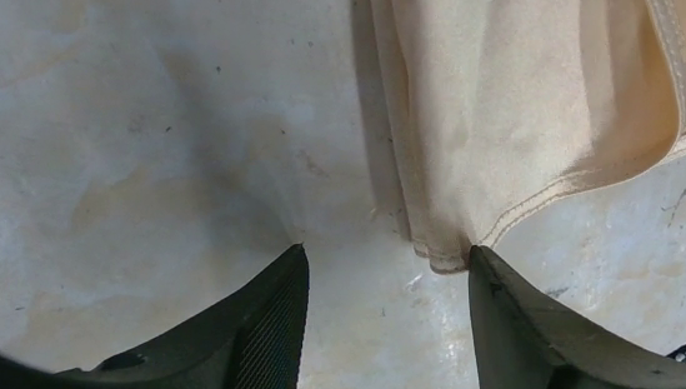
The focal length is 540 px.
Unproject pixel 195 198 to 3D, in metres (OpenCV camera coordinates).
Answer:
(-0.037, 0.001, 0.140)

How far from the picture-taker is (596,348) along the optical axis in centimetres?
7.7

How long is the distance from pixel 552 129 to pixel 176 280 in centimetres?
12.1

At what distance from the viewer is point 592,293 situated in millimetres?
213

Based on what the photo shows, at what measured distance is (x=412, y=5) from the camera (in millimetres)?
132

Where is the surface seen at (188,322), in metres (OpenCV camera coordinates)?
(-0.027, 0.022, 0.096)

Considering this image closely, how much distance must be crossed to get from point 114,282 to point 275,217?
0.043 m

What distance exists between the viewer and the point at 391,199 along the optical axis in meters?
0.160

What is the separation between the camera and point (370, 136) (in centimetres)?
14.9

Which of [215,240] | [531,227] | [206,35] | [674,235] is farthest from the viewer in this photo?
[674,235]

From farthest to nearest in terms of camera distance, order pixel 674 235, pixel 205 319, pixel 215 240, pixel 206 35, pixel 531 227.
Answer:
pixel 674 235 → pixel 531 227 → pixel 215 240 → pixel 206 35 → pixel 205 319

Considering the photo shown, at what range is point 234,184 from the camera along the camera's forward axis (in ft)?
0.466

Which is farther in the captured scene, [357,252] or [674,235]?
[674,235]

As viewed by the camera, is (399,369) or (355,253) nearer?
(355,253)

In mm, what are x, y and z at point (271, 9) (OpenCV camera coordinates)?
(-16, -43, 127)

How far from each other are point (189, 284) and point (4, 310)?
42mm

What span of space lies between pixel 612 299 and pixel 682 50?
0.105 metres

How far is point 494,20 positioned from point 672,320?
7.35 inches

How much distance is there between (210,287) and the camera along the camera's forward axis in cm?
15.2

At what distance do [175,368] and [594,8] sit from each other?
0.489 ft

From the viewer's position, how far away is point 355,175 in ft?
0.501

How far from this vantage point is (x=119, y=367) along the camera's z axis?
0.073 metres
